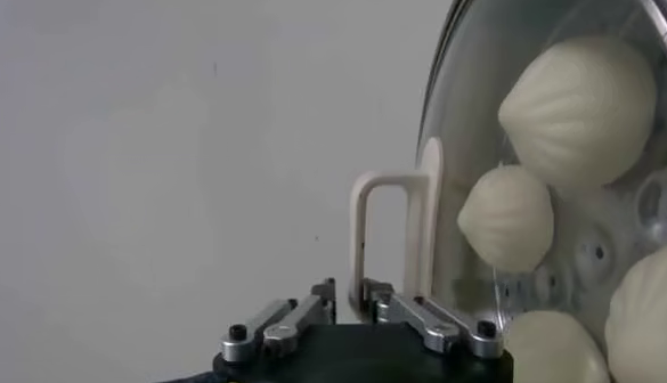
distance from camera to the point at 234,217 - 0.51 m.
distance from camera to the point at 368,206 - 0.50 m.
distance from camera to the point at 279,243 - 0.52 m.
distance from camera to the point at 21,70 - 0.50 m.
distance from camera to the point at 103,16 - 0.48 m.
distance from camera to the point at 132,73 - 0.49 m.
